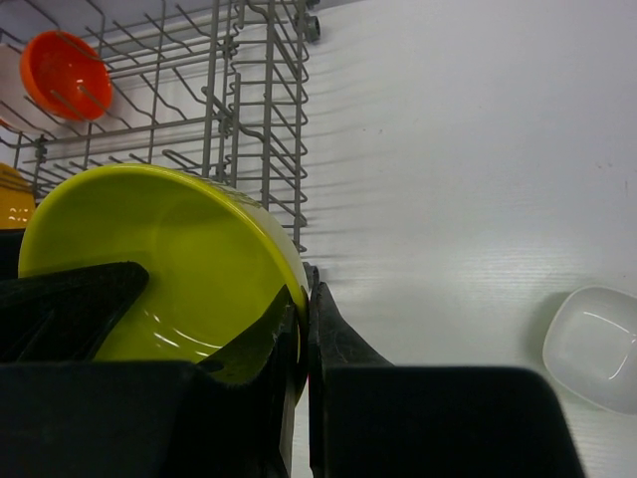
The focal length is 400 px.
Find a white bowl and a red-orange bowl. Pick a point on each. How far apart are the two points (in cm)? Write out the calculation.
White bowl: at (589, 354), depth ≈ 37.6 cm
Red-orange bowl: at (63, 72), depth ≈ 52.2 cm
Offset in the image plane ≈ 69.3 cm
Depth offset = 52.2 - 37.6 = 14.6 cm
Straight-line distance = √(offset in the image plane² + depth offset²) = √(69.3² + 14.6²) = 70.8 cm
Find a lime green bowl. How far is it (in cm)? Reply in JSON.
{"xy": [217, 256], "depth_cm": 17.6}
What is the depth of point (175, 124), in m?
0.536
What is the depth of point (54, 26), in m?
0.619
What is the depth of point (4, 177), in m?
0.513
